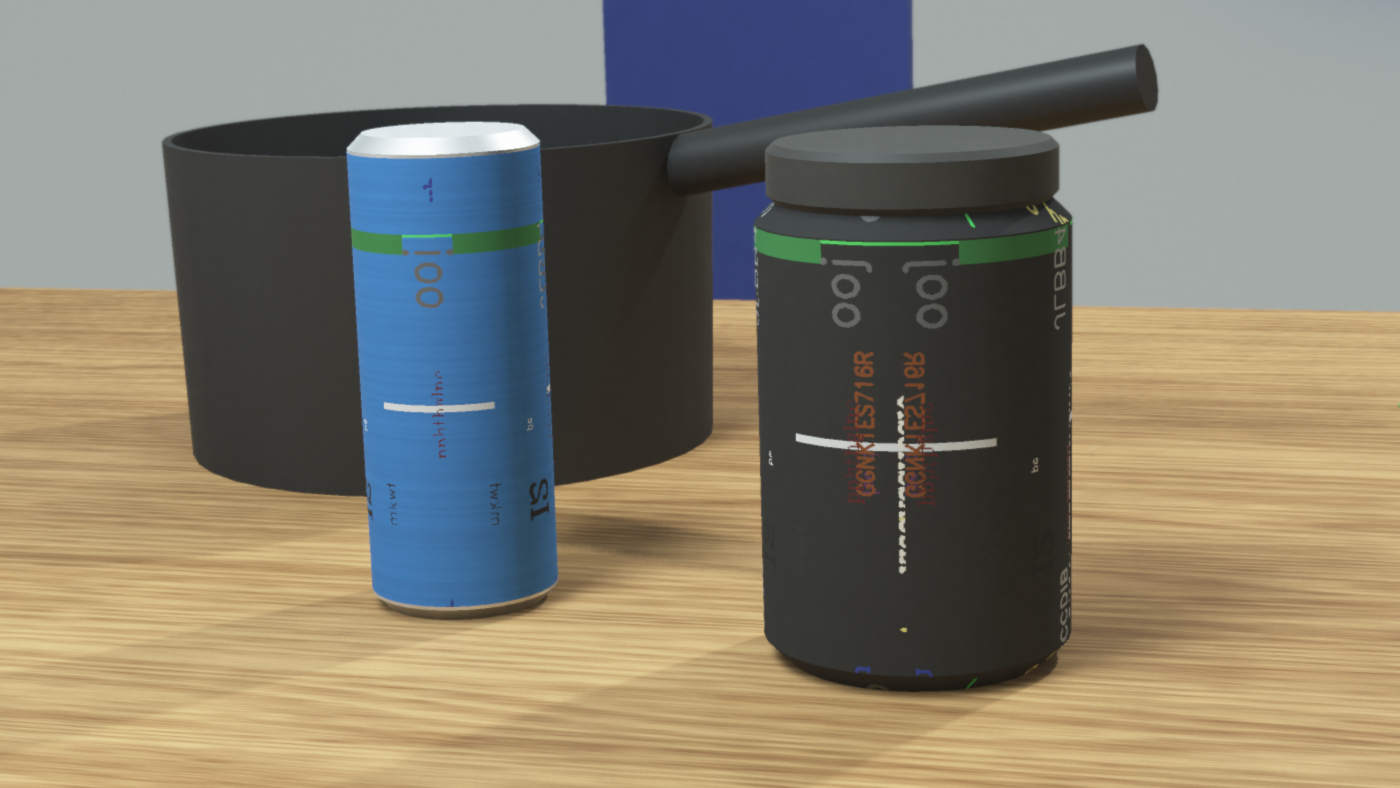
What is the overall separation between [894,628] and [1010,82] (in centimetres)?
24.7

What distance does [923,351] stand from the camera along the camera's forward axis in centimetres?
57.1

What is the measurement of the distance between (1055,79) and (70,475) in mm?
373

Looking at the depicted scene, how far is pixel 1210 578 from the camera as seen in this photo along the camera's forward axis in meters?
0.685

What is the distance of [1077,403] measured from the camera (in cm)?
92.3

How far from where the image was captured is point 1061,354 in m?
0.592

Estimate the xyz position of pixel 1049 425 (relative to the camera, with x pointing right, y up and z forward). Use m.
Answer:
(0.086, -0.008, 0.590)

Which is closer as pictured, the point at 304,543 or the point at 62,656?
the point at 62,656

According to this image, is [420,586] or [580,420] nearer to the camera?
[420,586]

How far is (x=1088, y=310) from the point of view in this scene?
112.6 centimetres

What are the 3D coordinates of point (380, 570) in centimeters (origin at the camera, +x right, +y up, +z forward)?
(-9.0, -4.9, 67.2)

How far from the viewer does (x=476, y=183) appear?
64.0 centimetres

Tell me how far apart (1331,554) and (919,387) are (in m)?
0.194

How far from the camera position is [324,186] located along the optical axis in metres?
0.787

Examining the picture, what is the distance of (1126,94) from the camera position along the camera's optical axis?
751 mm

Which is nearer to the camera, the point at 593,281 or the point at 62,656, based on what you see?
the point at 62,656

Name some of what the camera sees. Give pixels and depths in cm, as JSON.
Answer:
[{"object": "can", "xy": [454, 367], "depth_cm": 64.8}]

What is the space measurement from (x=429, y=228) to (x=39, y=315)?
2.024ft
